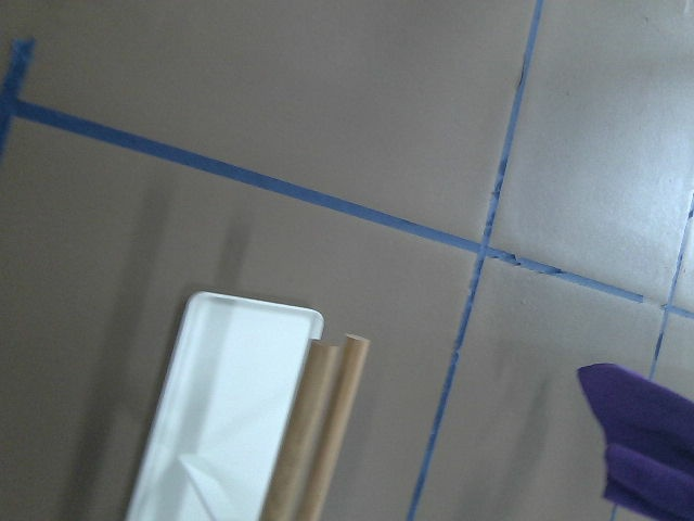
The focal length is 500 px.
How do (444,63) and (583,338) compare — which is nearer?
(444,63)

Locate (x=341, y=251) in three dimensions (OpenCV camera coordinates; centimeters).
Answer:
(-0.5, -1.0, 41.3)

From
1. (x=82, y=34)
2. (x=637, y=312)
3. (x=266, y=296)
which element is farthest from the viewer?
(x=637, y=312)

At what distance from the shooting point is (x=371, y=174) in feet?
1.38

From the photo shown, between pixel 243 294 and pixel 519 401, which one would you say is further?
pixel 519 401

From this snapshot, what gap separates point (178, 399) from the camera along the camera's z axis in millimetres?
355

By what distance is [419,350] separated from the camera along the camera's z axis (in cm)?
47.3

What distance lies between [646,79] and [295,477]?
2.072ft

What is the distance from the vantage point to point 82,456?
1.075 feet

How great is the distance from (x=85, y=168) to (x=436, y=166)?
284 mm

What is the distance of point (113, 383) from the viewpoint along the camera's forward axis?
332mm

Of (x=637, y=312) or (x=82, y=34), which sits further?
(x=637, y=312)

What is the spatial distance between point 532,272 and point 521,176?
10.6 centimetres

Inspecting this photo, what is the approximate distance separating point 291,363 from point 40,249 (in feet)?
0.63

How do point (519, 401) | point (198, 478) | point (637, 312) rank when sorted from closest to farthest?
point (198, 478)
point (519, 401)
point (637, 312)

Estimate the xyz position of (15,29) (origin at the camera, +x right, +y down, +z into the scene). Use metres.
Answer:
(-0.187, -0.132, 0.282)

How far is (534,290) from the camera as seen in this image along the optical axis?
21.68 inches

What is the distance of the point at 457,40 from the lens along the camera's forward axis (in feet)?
1.48

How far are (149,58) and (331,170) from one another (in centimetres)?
15.0

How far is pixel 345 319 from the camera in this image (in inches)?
16.71

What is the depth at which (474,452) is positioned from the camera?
1.743ft

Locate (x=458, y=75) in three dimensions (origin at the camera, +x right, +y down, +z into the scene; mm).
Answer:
(100, -170, 457)

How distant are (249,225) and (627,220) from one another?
1.636ft
